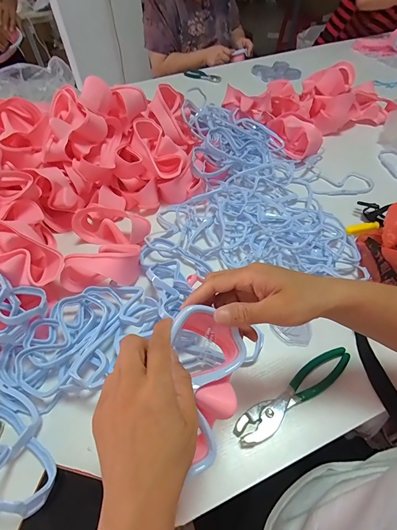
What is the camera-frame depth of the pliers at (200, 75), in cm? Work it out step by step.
Edge pixels: (185, 72), (221, 79)
Actual size across the line of sight ≈ 13.8 cm
Size in pixels = √((221 - 185)² + (79 - 72)²) = 37 px
Focal length ≈ 300 px
Depth = focal length · actual size / size in pixels = 300 · 13.8 / 37 = 111.9 cm
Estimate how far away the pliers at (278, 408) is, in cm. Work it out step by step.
Edge pixels: (239, 440), (348, 353)
Actual size across the line of sight ≈ 19.2 cm
Size in pixels = √((348 - 239)² + (440 - 353)²) = 139 px
Depth = focal length · actual size / size in pixels = 300 · 19.2 / 139 = 41.4 cm
